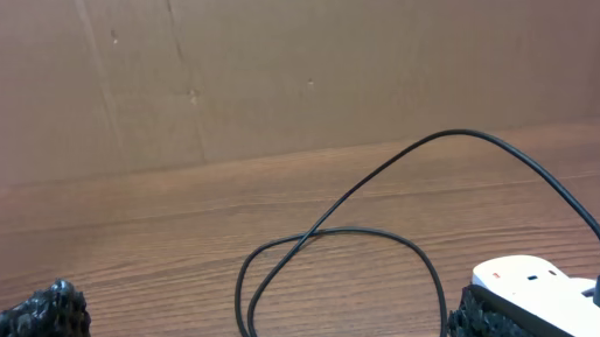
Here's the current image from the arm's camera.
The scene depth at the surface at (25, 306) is 72 millimeters.
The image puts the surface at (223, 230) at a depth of 458 millimeters.
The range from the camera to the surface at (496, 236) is 393 millimeters.
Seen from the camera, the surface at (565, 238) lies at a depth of 378 millimeters.
